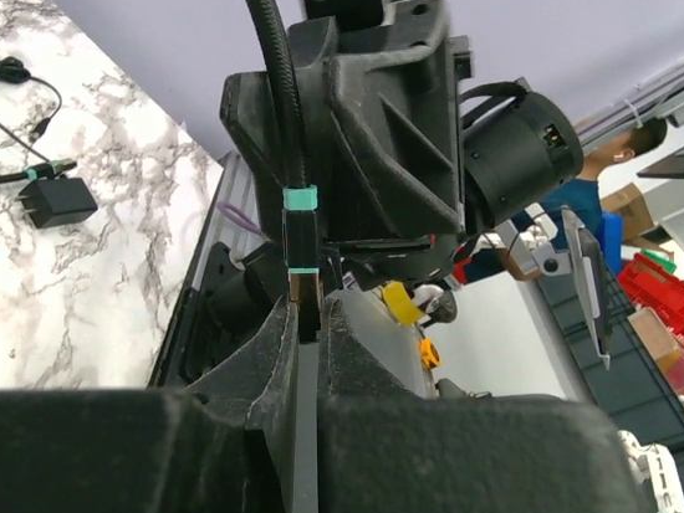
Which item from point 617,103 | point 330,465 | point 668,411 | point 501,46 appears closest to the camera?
point 330,465

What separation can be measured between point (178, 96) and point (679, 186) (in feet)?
10.000

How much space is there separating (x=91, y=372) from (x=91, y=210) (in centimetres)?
14.3

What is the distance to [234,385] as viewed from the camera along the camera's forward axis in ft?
0.266

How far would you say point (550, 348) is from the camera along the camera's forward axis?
245.6 cm

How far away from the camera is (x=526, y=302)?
2747 millimetres

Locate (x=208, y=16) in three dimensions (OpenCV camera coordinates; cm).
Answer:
(-17.2, -30.9, 61.6)

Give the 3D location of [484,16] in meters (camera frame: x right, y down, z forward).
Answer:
(0.186, -0.314, 0.631)

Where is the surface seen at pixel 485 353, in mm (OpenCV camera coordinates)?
(794, 536, 2712)

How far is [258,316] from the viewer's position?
0.508 metres

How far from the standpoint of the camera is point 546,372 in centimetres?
245.5

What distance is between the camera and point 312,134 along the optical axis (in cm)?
16.4

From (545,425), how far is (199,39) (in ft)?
2.295

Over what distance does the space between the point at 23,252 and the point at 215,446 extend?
0.416m

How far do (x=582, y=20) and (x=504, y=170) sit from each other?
0.521 metres

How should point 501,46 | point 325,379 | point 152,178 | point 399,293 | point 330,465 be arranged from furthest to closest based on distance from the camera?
point 399,293, point 501,46, point 152,178, point 325,379, point 330,465

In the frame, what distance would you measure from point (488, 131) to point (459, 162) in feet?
0.305

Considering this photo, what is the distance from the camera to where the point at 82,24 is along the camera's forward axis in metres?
0.607

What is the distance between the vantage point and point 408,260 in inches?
10.22

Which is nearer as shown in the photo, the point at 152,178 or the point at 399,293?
the point at 152,178

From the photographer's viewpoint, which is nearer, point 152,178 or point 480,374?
point 152,178

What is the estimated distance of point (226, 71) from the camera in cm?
66.3

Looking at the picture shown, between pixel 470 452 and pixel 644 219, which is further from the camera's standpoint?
pixel 644 219
